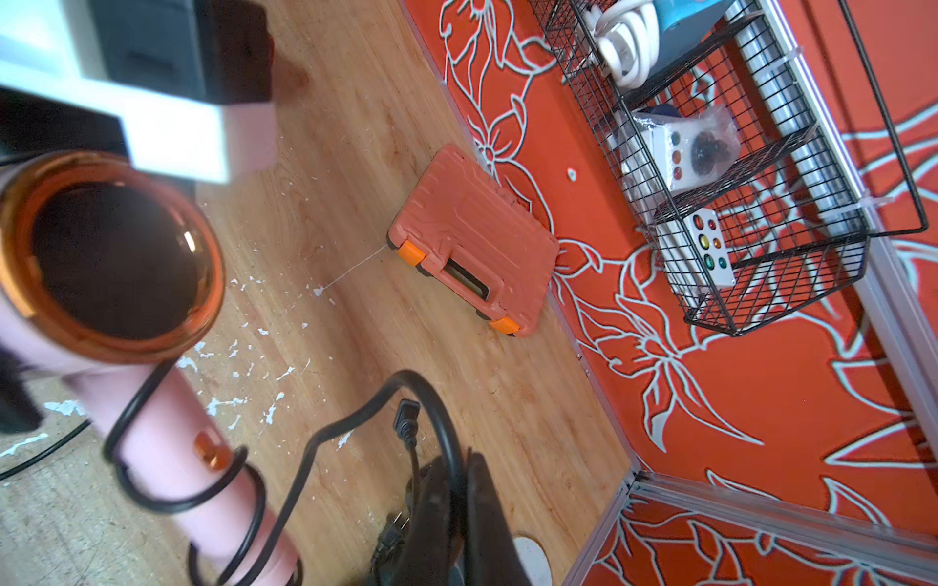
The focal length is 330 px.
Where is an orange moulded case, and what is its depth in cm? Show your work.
Location: (464, 230)
Edges: (413, 190), (547, 292)
Apparent size = sqrt((547 - 413)^2 + (292 - 190)^2) = 168 px
True size: about 26.5 cm
Depth = focal length * true size / apparent size = 330 * 26.5 / 168 = 52.1 cm
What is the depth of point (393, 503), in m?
0.415
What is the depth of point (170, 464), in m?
0.163
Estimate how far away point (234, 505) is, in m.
0.188
